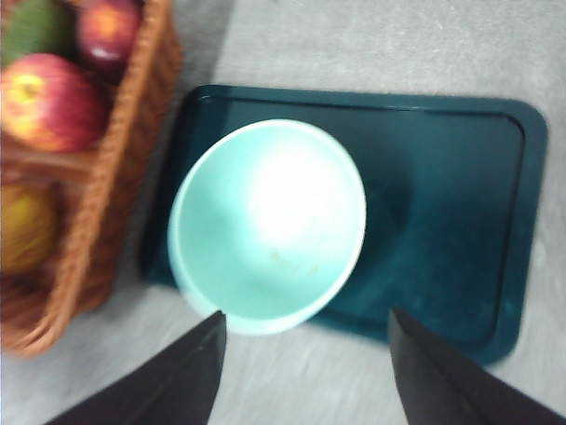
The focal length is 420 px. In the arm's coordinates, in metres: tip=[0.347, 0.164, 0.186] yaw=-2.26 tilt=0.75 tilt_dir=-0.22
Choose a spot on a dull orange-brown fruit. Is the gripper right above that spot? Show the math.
Dull orange-brown fruit: pixel (23, 225)
Spot straight below the gripper: (401, 336)
Offset right in the picture: about -0.259 m
Offset up in the picture: about 0.077 m
Picture right, in the arm's axes = (cos(yaw), sin(yaw)) = (cos(-2.26), sin(-2.26)) = (-0.636, -0.772)
Picture up, in the arm's axes = (-sin(yaw), cos(yaw)) = (0.772, -0.636)
Move = offset right * picture right + offset up * picture up = -0.259 * (-0.636, -0.772) + 0.077 * (0.772, -0.636) = (0.224, 0.151) m
New position = tip + move = (0.347, 0.164) + (0.224, 0.151) = (0.571, 0.315) m
Distance to move = sqrt(0.224^2 + 0.151^2) = 0.270 m
Lined up (within 0.02 m)? 0.270 >= 0.02, so no
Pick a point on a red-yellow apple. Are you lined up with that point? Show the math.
Red-yellow apple: pixel (47, 103)
Spot straight below the gripper: (401, 336)
Offset right in the picture: about -0.222 m
Offset up in the picture: about 0.156 m
Picture right, in the arm's axes = (cos(yaw), sin(yaw)) = (cos(-2.26), sin(-2.26)) = (-0.636, -0.772)
Picture up, in the arm's axes = (-sin(yaw), cos(yaw)) = (0.772, -0.636)
Move = offset right * picture right + offset up * picture up = -0.222 * (-0.636, -0.772) + 0.156 * (0.772, -0.636) = (0.262, 0.072) m
New position = tip + move = (0.347, 0.164) + (0.262, 0.072) = (0.609, 0.236) m
Distance to move = sqrt(0.262^2 + 0.072^2) = 0.272 m
Lined up (within 0.02 m)? 0.272 >= 0.02, so no
